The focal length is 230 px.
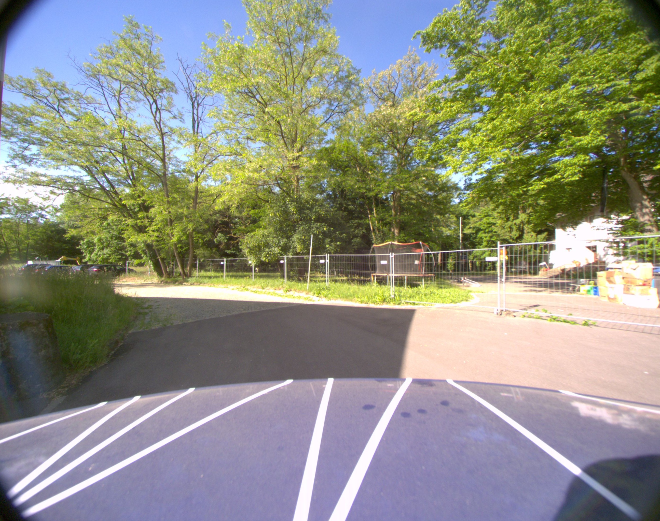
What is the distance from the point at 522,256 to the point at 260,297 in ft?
120

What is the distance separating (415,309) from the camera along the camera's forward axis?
8.49 meters

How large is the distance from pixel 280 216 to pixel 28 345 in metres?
12.5

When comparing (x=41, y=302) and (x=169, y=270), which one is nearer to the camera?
(x=41, y=302)

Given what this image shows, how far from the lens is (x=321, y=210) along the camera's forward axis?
13212 mm

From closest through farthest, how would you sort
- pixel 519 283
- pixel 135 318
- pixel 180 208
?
pixel 135 318 → pixel 180 208 → pixel 519 283

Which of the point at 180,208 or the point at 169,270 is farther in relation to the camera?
the point at 169,270

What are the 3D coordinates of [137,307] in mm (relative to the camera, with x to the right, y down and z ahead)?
(-7630, 1742, 9101)

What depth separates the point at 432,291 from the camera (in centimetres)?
1207

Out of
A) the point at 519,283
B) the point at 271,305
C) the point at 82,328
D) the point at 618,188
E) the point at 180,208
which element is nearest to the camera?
the point at 82,328

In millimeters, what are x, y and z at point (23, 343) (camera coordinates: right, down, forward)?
(-3563, 933, 2680)

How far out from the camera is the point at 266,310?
8208 mm

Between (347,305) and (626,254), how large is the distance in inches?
473

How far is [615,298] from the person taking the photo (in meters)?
8.87

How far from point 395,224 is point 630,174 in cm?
1353

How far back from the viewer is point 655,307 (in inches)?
311

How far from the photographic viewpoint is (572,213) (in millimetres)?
12417

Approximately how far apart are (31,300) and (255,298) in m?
6.87

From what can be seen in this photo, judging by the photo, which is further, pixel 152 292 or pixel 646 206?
pixel 152 292

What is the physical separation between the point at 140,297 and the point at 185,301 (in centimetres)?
381

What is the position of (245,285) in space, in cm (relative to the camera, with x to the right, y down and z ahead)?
(-574, 146, 1554)

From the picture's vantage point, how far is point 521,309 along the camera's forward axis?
842 centimetres

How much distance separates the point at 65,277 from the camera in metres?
7.10
